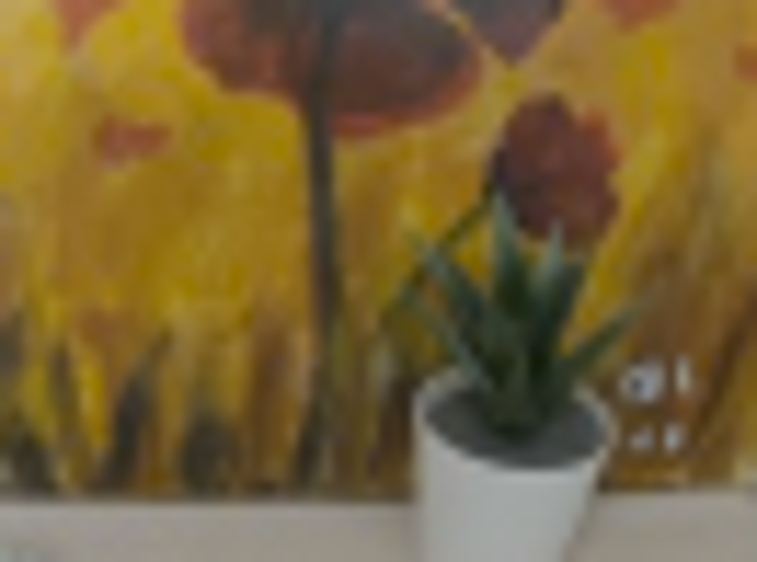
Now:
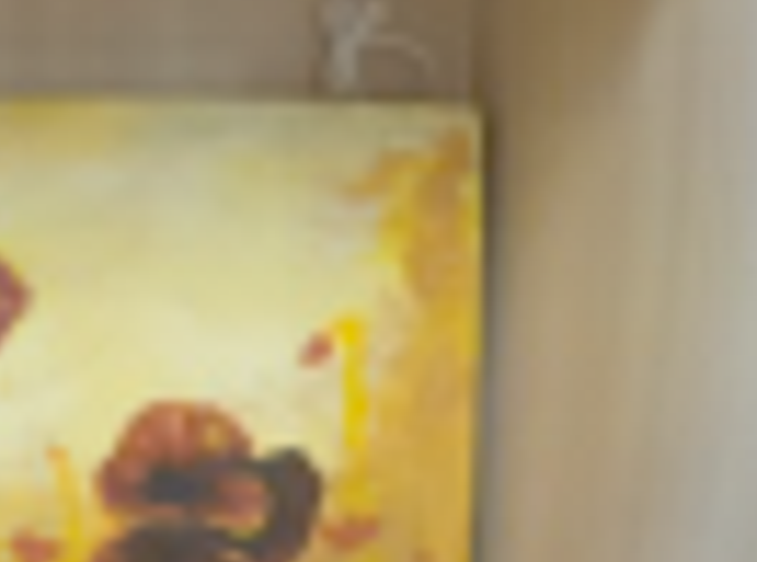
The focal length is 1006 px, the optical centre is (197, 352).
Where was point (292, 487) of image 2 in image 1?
out of view
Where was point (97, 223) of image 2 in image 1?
out of view
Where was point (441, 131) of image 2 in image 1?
out of view
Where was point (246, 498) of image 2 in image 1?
out of view
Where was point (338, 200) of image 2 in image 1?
out of view
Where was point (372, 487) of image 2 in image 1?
out of view
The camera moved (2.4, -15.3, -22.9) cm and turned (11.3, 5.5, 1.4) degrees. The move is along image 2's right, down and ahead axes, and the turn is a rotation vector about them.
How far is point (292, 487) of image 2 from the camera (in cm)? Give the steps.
Same point in image 1: out of view, so can't triangulate
Depth ≈ 52.6 cm
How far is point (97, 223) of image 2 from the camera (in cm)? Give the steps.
Same point in image 1: out of view, so can't triangulate
Depth ≈ 50.2 cm
